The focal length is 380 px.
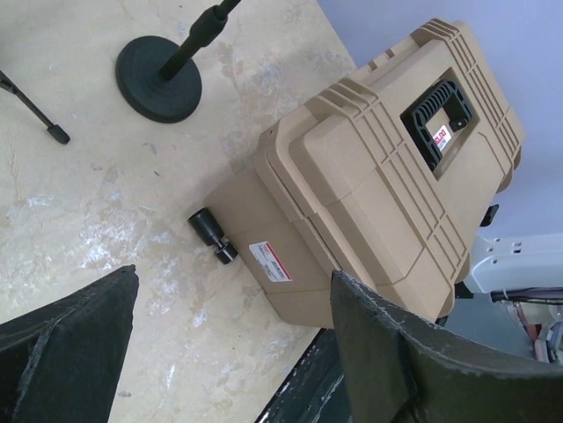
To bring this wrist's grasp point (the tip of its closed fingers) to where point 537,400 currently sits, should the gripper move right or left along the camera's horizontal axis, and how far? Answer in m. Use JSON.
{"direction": "right", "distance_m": 0.050}

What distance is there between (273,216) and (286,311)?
155 mm

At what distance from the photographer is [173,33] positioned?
0.504 m

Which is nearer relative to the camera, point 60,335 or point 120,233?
point 60,335

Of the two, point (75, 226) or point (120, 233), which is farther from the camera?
point (120, 233)

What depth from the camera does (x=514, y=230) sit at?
0.789 meters

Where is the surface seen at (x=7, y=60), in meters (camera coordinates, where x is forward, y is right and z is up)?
(0.367, -0.282, 0.156)

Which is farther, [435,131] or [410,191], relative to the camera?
[435,131]

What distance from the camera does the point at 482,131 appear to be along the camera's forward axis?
0.497 m

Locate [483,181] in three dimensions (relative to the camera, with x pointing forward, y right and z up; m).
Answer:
(0.466, 0.239, 0.036)

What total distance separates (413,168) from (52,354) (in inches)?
13.83

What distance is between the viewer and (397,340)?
0.275ft

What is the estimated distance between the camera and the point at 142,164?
43.4 centimetres

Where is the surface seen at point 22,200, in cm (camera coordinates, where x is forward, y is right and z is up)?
(34.8, -25.2, 1.1)

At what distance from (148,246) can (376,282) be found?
247mm

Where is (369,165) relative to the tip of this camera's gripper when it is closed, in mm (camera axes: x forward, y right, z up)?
(188, 95, 66)

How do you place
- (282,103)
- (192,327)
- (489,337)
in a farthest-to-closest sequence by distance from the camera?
(489,337), (282,103), (192,327)

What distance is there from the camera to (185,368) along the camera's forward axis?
40.9cm

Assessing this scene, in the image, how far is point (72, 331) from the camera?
8.8 centimetres

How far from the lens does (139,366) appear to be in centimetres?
38.0

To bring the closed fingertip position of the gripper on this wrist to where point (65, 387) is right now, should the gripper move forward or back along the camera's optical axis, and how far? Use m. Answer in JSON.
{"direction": "back", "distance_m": 0.062}

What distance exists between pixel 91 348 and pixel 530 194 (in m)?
0.816

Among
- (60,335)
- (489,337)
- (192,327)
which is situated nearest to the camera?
(60,335)

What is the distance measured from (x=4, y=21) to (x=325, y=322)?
1.548 feet

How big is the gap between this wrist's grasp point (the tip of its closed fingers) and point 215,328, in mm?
322

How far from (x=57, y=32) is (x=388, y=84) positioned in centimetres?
36.7

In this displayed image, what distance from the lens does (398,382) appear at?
0.082 m
